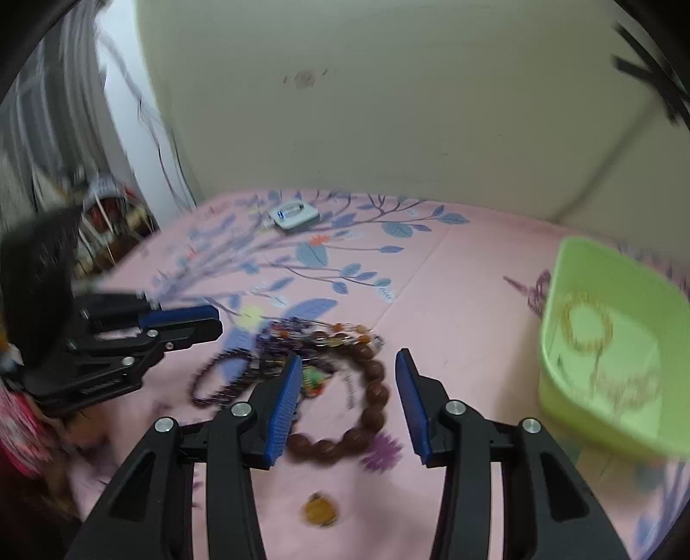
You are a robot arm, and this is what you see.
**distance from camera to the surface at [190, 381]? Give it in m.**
I'd say 0.202m.

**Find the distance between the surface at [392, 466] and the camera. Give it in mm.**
About 130mm from the camera.

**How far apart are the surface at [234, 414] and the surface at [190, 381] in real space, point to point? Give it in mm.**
The distance is about 172mm.

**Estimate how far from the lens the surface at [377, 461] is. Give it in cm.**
Close to 13.5cm.

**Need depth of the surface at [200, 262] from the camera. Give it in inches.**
Its depth is about 14.2in.

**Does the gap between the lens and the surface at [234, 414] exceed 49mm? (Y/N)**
Y.

